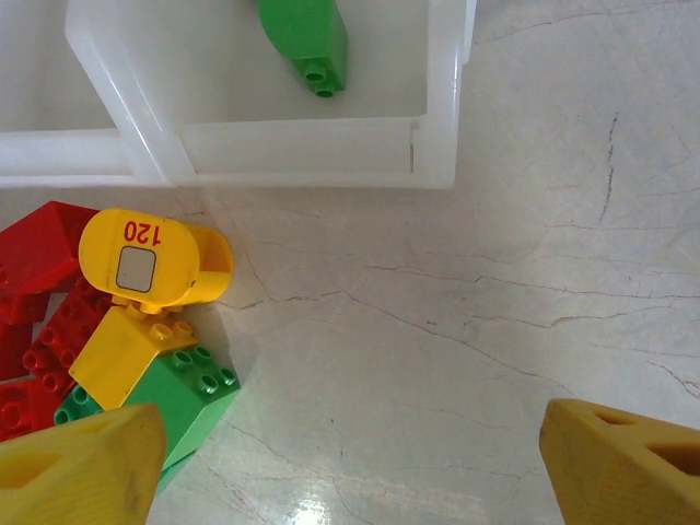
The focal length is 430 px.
Q: Q: in the gripper's own frame, how should the end effector translate to align with the green lego at (307, 32) in inches? Positive means right and down.
A: -0.7, -3.2
Q: On which side, left or right, of the fingers is the yellow cube brick at (129, 338)?
A: left
Q: Is the small green brick at (79, 405) left or right of the robot hand?
A: left
